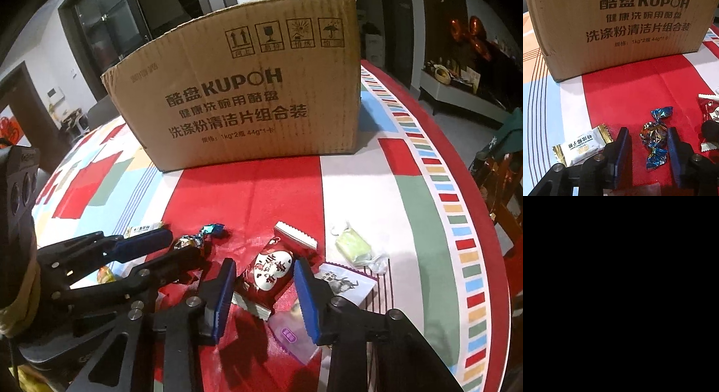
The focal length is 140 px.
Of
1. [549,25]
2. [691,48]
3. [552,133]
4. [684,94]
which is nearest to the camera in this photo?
[549,25]

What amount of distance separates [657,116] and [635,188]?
72mm

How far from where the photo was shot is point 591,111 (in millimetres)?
150

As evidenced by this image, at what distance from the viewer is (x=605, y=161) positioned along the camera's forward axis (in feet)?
0.258

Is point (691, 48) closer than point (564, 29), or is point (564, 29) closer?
point (564, 29)

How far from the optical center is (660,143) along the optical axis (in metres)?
0.117

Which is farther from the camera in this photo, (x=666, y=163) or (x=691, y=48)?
(x=691, y=48)

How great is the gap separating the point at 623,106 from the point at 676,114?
2.31 inches

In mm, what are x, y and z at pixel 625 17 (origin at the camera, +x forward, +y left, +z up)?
(128, -1, 81)

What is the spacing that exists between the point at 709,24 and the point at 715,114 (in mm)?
139

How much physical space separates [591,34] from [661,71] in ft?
0.336

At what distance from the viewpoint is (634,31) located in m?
0.146

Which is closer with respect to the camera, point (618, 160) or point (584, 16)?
point (618, 160)

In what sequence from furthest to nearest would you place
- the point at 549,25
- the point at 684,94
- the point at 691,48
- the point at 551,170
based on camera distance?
the point at 691,48 > the point at 684,94 > the point at 549,25 > the point at 551,170

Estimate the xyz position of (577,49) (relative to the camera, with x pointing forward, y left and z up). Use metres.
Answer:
(0.143, 0.049, 0.051)

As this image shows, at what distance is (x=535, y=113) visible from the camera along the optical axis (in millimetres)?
149

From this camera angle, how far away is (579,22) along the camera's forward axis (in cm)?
11.8

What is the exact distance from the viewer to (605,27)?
0.132 m

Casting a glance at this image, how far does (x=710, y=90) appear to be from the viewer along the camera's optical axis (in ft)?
0.535

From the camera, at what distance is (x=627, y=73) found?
180mm

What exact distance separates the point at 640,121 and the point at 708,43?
0.744ft

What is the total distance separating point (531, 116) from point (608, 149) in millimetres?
115

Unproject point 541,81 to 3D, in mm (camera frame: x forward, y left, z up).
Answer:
(177, 114, 21)
